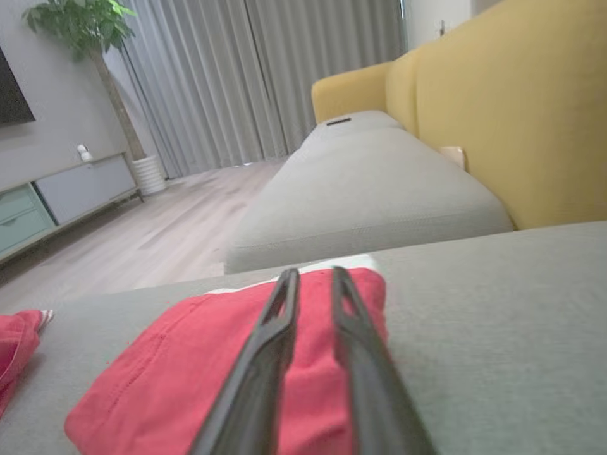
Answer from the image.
Guess how far the potted plant at pixel (90, 25) is from the lens.
A: 6.28 m
B: 2.90 m
Answer: B
Please report the distance between the lens and the surface at (187, 235).
A: 1.11 m
B: 1.83 m
Answer: B
How far would I have to move to get from the surface at (444, 414) to the potted plant at pixel (90, 25) in a straight line?
A: 3.89 m
B: 7.05 m
C: 12.78 m
D: 23.18 m
Answer: A
